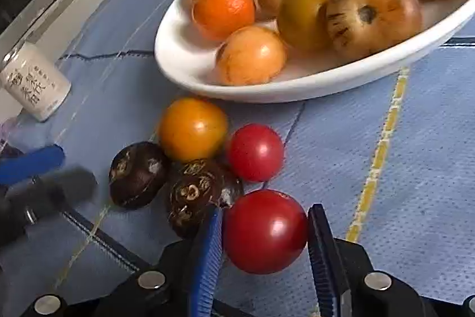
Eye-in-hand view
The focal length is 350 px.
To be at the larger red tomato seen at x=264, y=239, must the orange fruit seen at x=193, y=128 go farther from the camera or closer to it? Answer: closer
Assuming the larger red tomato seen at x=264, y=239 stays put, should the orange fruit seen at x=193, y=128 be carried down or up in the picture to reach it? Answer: down
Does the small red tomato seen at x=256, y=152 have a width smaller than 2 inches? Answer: yep
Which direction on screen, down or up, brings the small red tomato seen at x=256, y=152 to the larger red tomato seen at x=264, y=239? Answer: down
